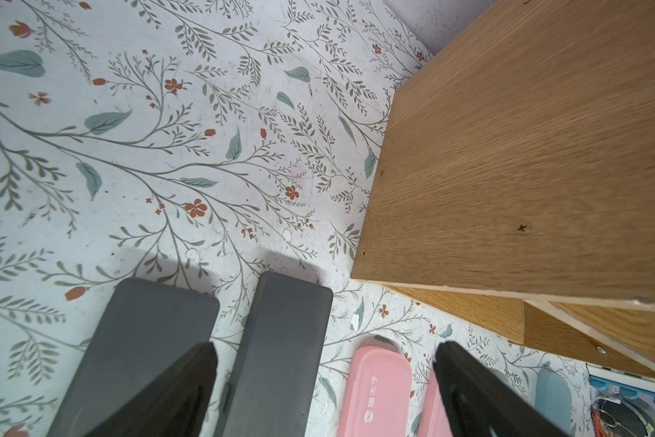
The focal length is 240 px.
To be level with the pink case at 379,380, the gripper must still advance 0.09 meters.
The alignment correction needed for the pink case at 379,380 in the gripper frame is 0.05 meters right and 0.16 meters down.
